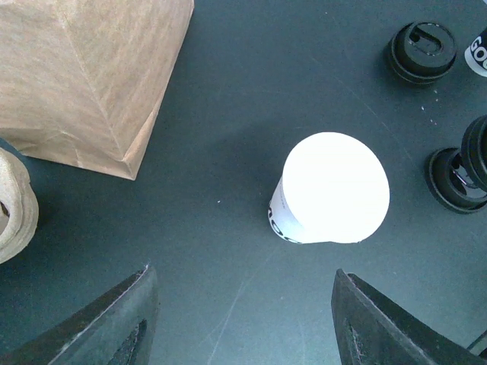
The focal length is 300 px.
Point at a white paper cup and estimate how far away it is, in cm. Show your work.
Pixel: (330, 198)
Edges: (328, 132), (328, 241)
Span in the image = 241 − 132 = 109 px
Physical span ≈ 8.7 cm
Depth = focal length × physical span ÷ span in the image = 300 × 8.7 ÷ 109 = 23.9 cm
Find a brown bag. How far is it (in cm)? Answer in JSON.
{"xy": [87, 65], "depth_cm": 15.4}
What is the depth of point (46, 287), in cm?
27.5
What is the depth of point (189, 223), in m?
0.314
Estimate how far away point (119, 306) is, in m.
0.068
